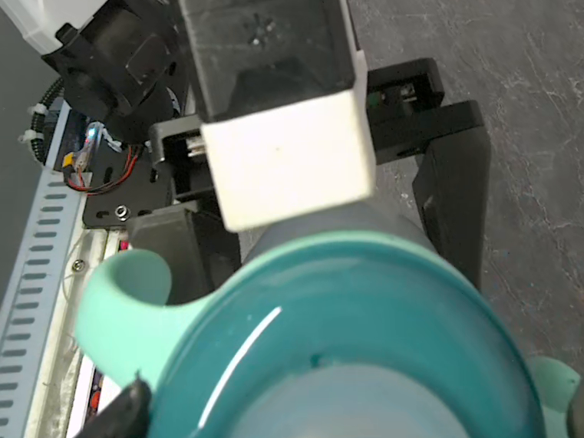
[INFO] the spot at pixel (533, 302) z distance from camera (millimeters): 424
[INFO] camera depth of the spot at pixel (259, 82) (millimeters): 94
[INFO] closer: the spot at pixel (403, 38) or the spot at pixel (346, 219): spot at pixel (346, 219)
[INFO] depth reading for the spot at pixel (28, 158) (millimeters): 507
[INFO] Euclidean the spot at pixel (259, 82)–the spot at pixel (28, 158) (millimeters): 475
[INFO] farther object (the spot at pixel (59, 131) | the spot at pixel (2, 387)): spot at pixel (59, 131)
